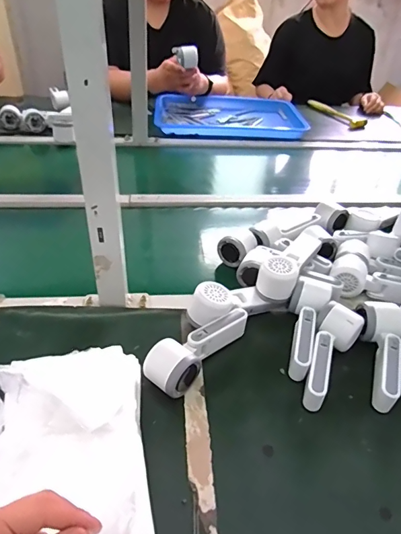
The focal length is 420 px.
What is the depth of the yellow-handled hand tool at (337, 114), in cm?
146.8
